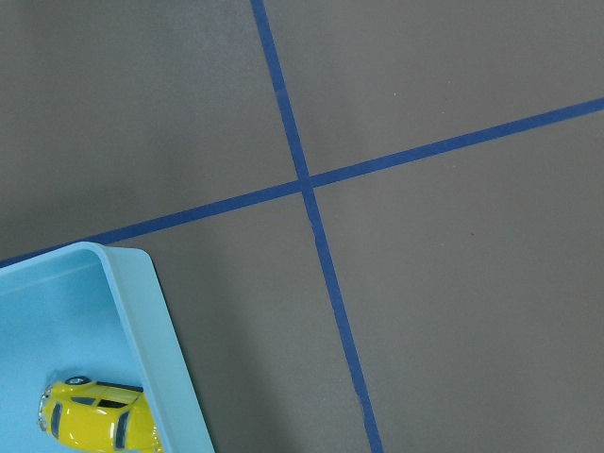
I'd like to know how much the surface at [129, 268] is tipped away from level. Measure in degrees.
84 degrees
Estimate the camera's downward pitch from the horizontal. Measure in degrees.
88 degrees
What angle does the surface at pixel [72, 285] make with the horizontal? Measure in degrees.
2 degrees
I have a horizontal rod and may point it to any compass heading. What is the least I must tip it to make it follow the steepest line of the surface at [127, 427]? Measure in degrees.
14 degrees
